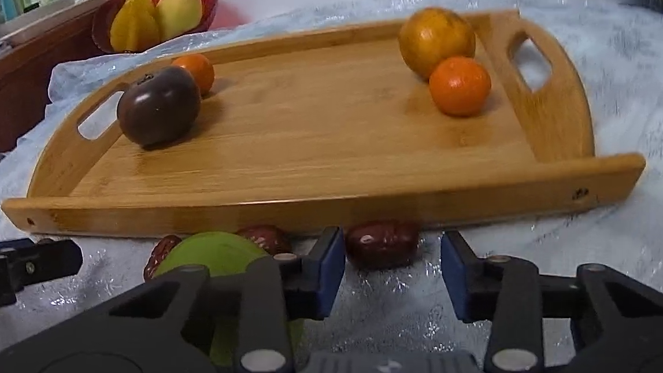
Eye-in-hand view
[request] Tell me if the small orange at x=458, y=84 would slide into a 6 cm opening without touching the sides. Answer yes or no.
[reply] Yes
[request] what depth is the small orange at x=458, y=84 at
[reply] Approximately 241 mm
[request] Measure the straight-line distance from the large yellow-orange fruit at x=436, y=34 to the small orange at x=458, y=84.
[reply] Approximately 49 mm
